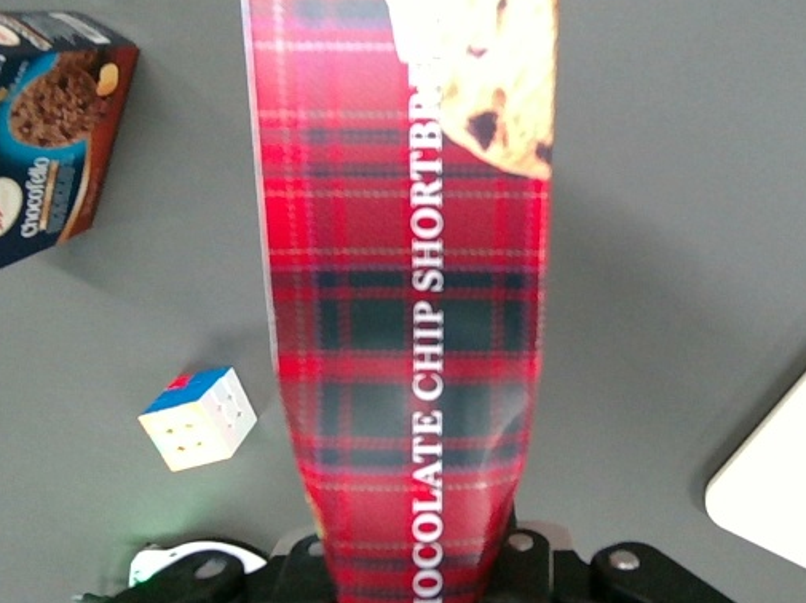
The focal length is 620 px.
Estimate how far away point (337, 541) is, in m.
0.094
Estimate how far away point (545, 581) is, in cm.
10.3
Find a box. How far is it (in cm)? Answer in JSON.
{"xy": [43, 74], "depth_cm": 35.1}
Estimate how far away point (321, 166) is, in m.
0.082
